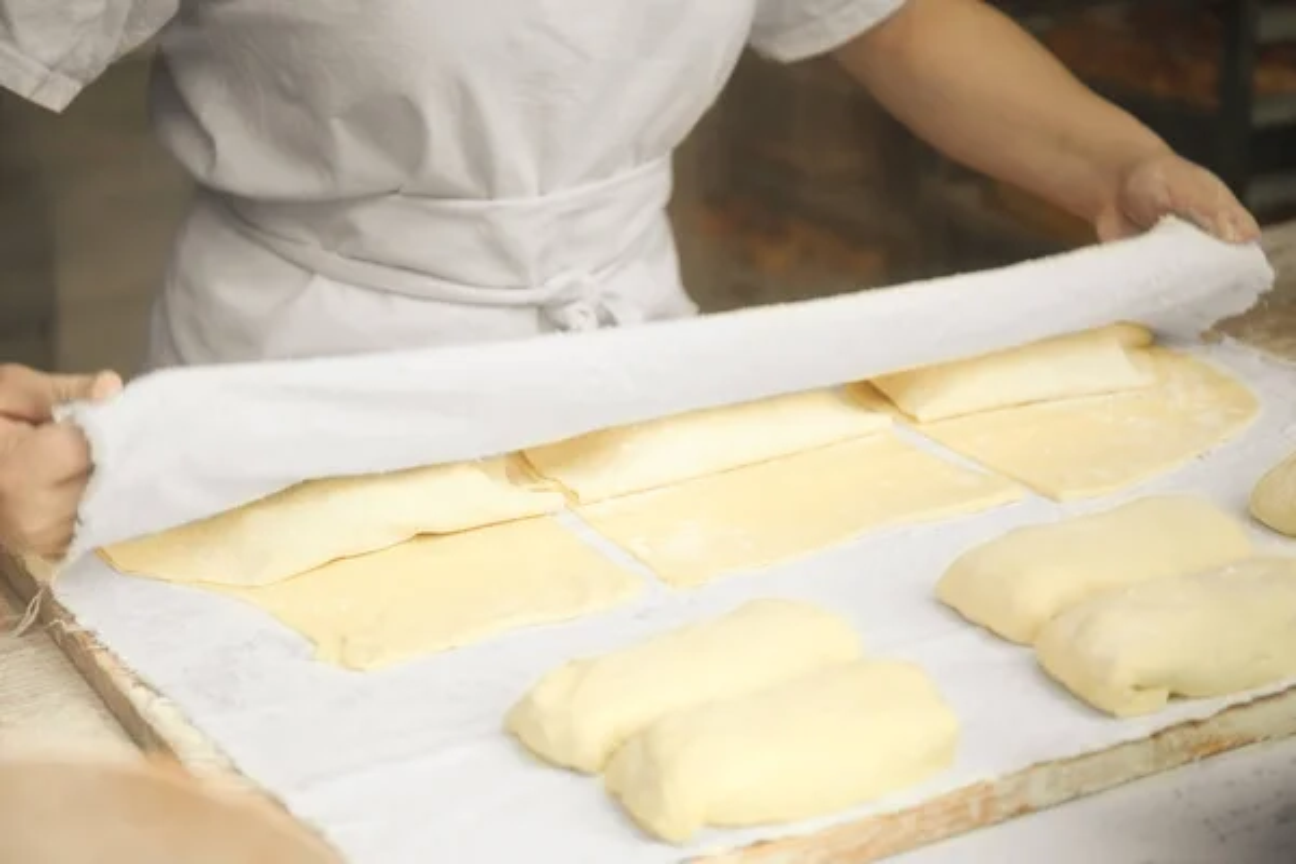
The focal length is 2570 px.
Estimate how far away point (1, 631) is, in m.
1.35
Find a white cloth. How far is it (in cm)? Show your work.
Location: (608, 376)
Endpoints: (98, 463), (1264, 264)
Span in pixels = sqrt((1264 - 98)^2 + (463 - 264)^2) = 1183 px
Real span ≈ 66.0 cm
Distance from the camera = focal length * real span / span in pixels = 2570 * 66.0 / 1183 = 143.4 cm
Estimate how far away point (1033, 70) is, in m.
1.81
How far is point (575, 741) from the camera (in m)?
1.21
